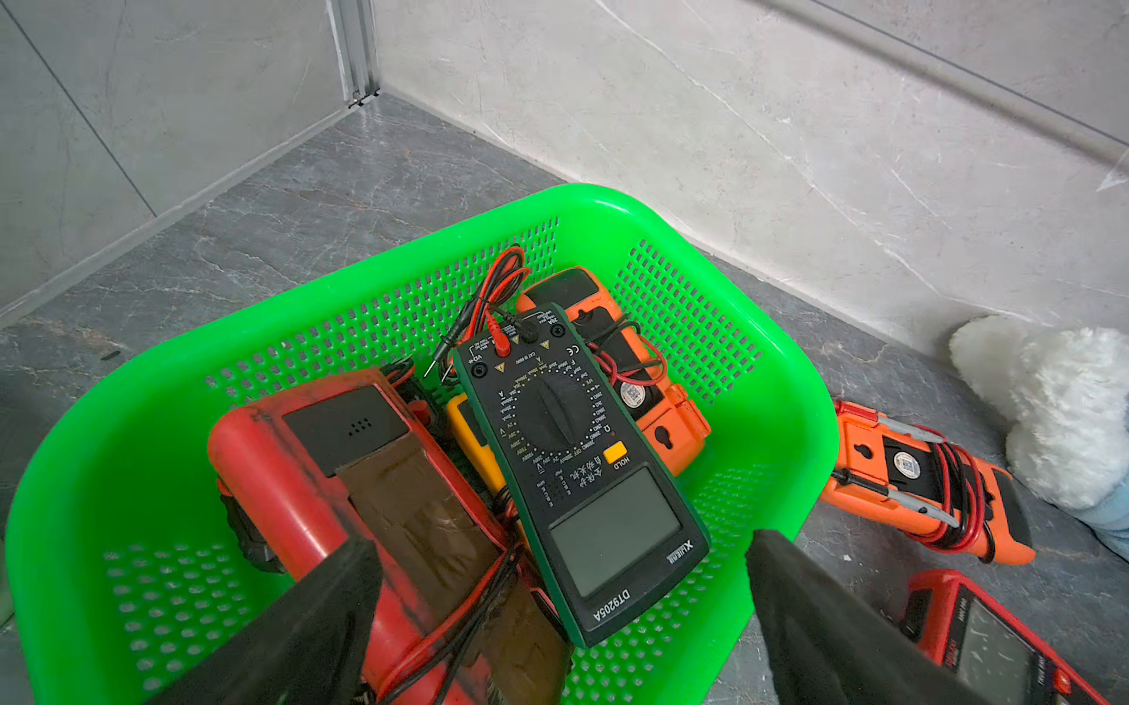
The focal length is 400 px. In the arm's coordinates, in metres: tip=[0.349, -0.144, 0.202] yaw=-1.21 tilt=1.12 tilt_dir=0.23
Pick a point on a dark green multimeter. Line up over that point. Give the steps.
Dark green multimeter: at (617, 534)
Where the gripper would land: (501, 600)
Gap right in the image: about 0.057 m
Gap up in the image: about 0.028 m
Image right, in the arm's axes = (cos(yaw), sin(yaw)) = (cos(-1.21), sin(-1.21)) = (0.353, -0.936)
Image up, in the arm's axes = (-sin(yaw), cos(yaw)) = (0.936, 0.353)
Move = gap right * image right + gap up * image up = 0.057 * (0.353, -0.936) + 0.028 * (0.936, 0.353) = (0.046, -0.043) m
New position = tip + move = (0.349, -0.144) + (0.046, -0.043) = (0.395, -0.187) m
Distance to move = sqrt(0.046^2 + (-0.043)^2) = 0.063 m
Lined up before the move (within 0.02 m)? 0.063 >= 0.02, so no
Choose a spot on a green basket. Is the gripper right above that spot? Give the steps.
Green basket: at (135, 583)
Where the gripper would land: (501, 600)
Gap right in the image: about -0.148 m
Gap up in the image: about 0.005 m
Image right, in the arm's axes = (cos(yaw), sin(yaw)) = (cos(-1.21), sin(-1.21)) = (0.353, -0.936)
Image up, in the arm's axes = (-sin(yaw), cos(yaw)) = (0.936, 0.353)
Move = gap right * image right + gap up * image up = -0.148 * (0.353, -0.936) + 0.005 * (0.936, 0.353) = (-0.048, 0.140) m
New position = tip + move = (0.349, -0.144) + (-0.048, 0.140) = (0.301, -0.004) m
Distance to move = sqrt((-0.048)^2 + 0.140^2) = 0.148 m
Lined up (within 0.02 m)? 0.148 >= 0.02, so no
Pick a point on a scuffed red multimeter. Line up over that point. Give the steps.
Scuffed red multimeter: at (962, 627)
Where the gripper would land: (501, 600)
Gap right in the image: about 0.284 m
Gap up in the image: about -0.010 m
Image right, in the arm's axes = (cos(yaw), sin(yaw)) = (cos(-1.21), sin(-1.21)) = (0.353, -0.936)
Image up, in the arm's axes = (-sin(yaw), cos(yaw)) = (0.936, 0.353)
Move = gap right * image right + gap up * image up = 0.284 * (0.353, -0.936) + (-0.010) * (0.936, 0.353) = (0.091, -0.269) m
New position = tip + move = (0.349, -0.144) + (0.091, -0.269) = (0.440, -0.413) m
Distance to move = sqrt(0.091^2 + (-0.269)^2) = 0.284 m
Lined up before the move (within 0.02 m)? 0.284 >= 0.02, so no
